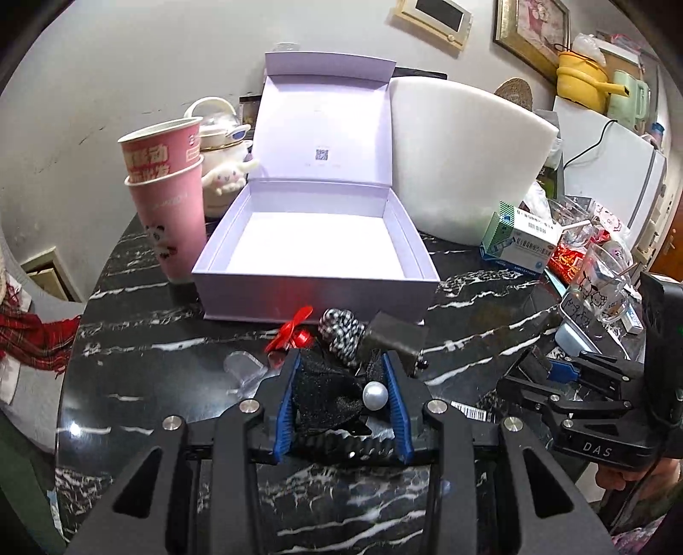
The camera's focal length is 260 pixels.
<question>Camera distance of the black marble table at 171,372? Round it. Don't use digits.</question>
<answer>Nineteen centimetres.</answer>
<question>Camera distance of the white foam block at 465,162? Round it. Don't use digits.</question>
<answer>Thirty-two centimetres.</answer>
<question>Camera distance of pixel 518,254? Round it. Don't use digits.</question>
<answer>Thirty-four centimetres.</answer>
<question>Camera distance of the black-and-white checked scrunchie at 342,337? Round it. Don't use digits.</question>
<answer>Twenty-one centimetres.</answer>
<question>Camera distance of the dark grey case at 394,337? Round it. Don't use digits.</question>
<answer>Eighteen centimetres.</answer>
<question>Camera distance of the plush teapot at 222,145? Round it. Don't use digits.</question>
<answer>Thirty centimetres.</answer>
